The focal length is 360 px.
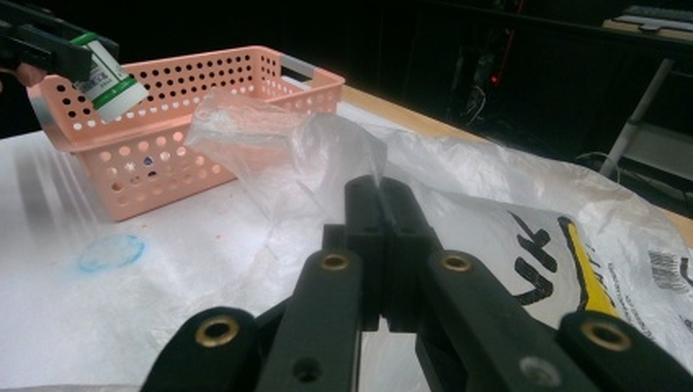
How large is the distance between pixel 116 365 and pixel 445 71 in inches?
62.01

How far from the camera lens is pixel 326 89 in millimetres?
404

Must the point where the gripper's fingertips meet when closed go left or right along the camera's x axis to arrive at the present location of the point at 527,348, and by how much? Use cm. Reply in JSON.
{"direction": "right", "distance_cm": 1.7}

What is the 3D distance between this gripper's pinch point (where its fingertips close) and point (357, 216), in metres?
0.024

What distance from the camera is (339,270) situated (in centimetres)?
7.1

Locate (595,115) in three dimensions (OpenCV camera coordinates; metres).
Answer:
(0.977, -0.319, 1.372)

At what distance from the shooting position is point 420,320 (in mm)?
79

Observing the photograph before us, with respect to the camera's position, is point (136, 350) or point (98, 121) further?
point (98, 121)

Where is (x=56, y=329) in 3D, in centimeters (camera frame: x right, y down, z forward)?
(-19.6, 9.0, 23.8)

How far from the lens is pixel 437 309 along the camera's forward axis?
67 mm

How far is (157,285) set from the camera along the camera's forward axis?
270 mm

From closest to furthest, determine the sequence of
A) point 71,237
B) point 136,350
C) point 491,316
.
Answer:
point 491,316, point 136,350, point 71,237

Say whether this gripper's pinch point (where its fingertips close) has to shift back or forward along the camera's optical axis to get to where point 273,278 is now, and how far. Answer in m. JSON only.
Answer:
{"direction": "forward", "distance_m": 0.164}

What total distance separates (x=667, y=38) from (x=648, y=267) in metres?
0.825

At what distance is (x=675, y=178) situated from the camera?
4.071 ft

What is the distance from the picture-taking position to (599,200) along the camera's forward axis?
0.288 metres

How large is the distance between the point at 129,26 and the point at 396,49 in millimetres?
996

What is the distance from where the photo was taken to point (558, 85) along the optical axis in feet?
4.887

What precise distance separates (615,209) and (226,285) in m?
0.317

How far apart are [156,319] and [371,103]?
1.478 feet

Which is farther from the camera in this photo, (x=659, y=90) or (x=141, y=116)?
(x=659, y=90)

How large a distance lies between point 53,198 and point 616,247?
508 millimetres

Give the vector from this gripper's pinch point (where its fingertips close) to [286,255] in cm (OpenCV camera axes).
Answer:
(-5.8, 4.1, 18.4)

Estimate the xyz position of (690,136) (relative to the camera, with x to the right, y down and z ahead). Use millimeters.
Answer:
(1148, -201, 1174)

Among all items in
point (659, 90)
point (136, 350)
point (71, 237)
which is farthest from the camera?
point (659, 90)

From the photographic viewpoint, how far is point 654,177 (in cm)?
128.1

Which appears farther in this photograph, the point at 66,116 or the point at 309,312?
the point at 66,116
